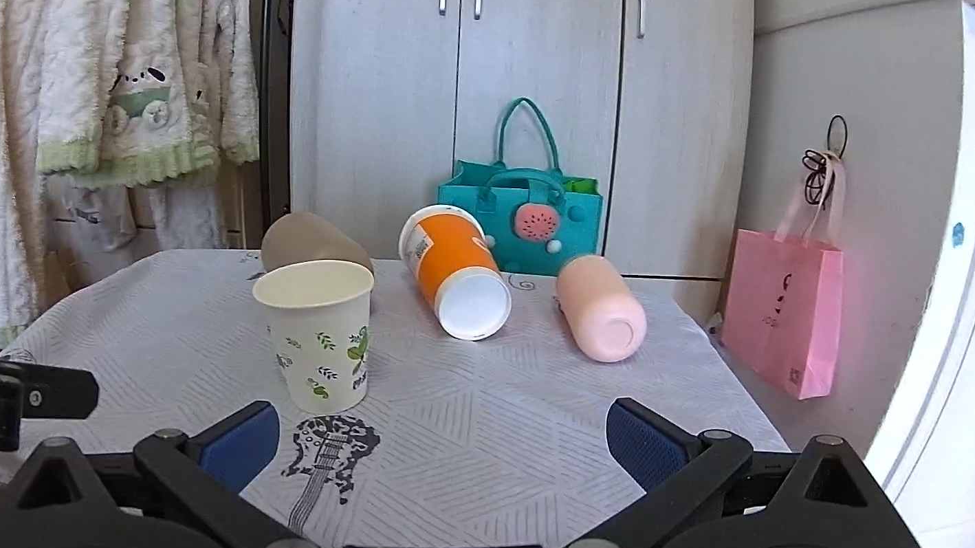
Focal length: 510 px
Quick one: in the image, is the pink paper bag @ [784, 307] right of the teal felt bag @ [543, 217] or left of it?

right

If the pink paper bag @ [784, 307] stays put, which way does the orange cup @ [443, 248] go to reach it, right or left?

right

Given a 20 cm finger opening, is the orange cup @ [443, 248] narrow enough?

yep

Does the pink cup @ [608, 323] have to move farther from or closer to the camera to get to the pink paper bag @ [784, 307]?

farther

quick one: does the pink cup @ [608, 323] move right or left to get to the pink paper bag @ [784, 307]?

right

